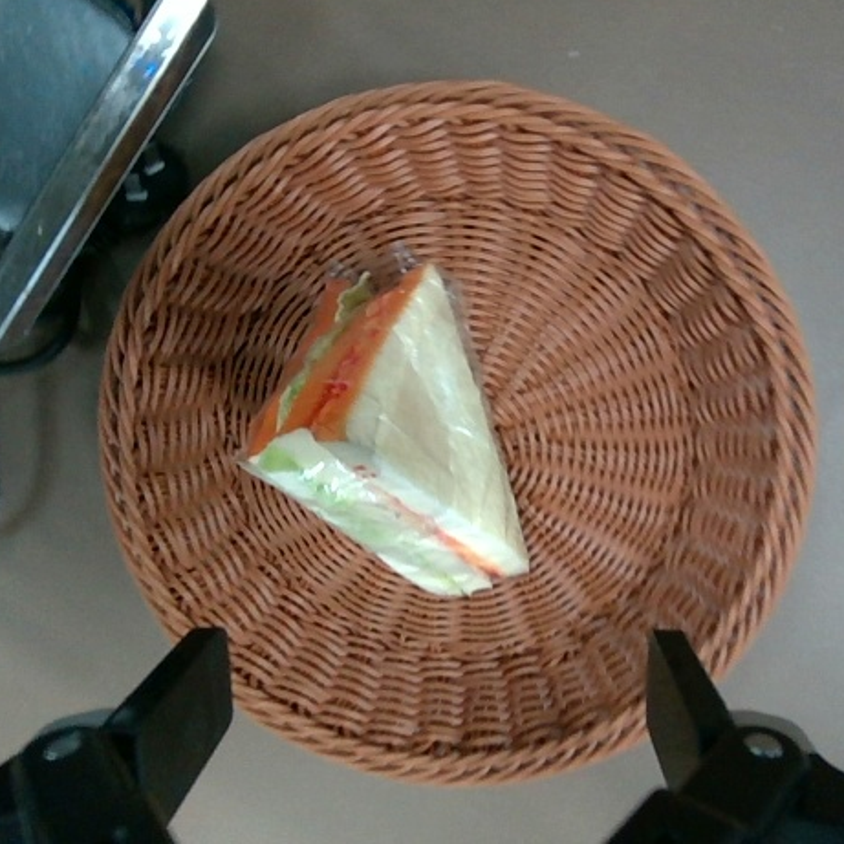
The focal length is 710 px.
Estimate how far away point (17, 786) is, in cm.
9.6
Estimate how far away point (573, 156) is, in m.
0.271
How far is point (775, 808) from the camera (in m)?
0.091
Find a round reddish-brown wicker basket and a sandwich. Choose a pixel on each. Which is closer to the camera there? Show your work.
Round reddish-brown wicker basket: at (676, 330), depth ≈ 31.5 cm
Sandwich: at (392, 432), depth ≈ 22.4 cm
Depths: 22.4 < 31.5
Closer: sandwich
